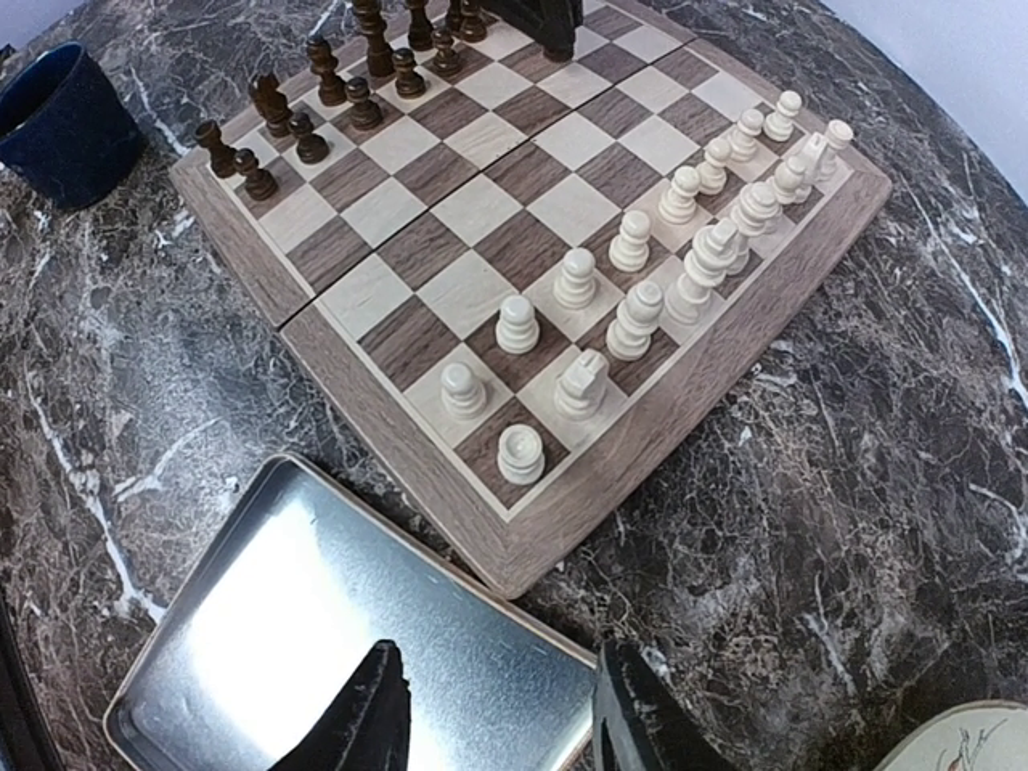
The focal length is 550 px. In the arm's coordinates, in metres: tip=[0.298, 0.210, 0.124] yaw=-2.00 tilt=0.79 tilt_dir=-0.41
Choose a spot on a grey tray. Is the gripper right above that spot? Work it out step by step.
Grey tray: pixel (305, 579)
Going straight down, the gripper lands at: (508, 622)
Offset right in the picture ≈ -0.083 m
Offset up in the picture ≈ 0.014 m
Picture right, in the arm's axes = (cos(yaw), sin(yaw)) = (cos(-2.00), sin(-2.00)) = (-0.416, -0.909)
Picture up, in the arm's axes = (-sin(yaw), cos(yaw)) = (0.909, -0.416)
Move = offset right × picture right + offset up × picture up = -0.083 × (-0.416, -0.909) + 0.014 × (0.909, -0.416) = (0.047, 0.070) m
New position = tip + move = (0.298, 0.210) + (0.047, 0.070) = (0.345, 0.280) m
Length of the move = √(0.047² + 0.070²) = 0.084 m
Lined up (within 0.02 m)? 0.084 ≥ 0.02, so no
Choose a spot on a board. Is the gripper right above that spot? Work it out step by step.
Board: pixel (383, 256)
Going straight down, the gripper lands at: (508, 622)
Offset right in the picture ≈ -0.052 m
Offset up in the picture ≈ 0.147 m
Picture right, in the arm's axes = (cos(yaw), sin(yaw)) = (cos(-2.00), sin(-2.00)) = (-0.416, -0.909)
Picture up, in the arm's axes = (-sin(yaw), cos(yaw)) = (0.909, -0.416)
Move = offset right × picture right + offset up × picture up = -0.052 × (-0.416, -0.909) + 0.147 × (0.909, -0.416) = (0.155, -0.014) m
New position = tip + move = (0.298, 0.210) + (0.155, -0.014) = (0.453, 0.196) m
Length of the move = √(0.155² + (-0.014)²) = 0.156 m
Lined up (within 0.02 m)? 0.156 ≥ 0.02, so no
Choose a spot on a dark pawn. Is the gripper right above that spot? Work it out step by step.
Dark pawn: pixel (262, 185)
Going straight down, the gripper lands at: (508, 622)
Offset right in the picture ≈ -0.116 m
Offset up in the picture ≈ 0.189 m
Picture right, in the arm's axes = (cos(yaw), sin(yaw)) = (cos(-2.00), sin(-2.00)) = (-0.416, -0.909)
Picture up, in the arm's axes = (-sin(yaw), cos(yaw)) = (0.909, -0.416)
Move = offset right × picture right + offset up × picture up = -0.116 × (-0.416, -0.909) + 0.189 × (0.909, -0.416) = (0.220, 0.027) m
New position = tip + move = (0.298, 0.210) + (0.220, 0.027) = (0.518, 0.237) m
Length of the move = √(0.220² + 0.027²) = 0.222 m
Lined up (within 0.02 m)? 0.222 ≥ 0.02, so no
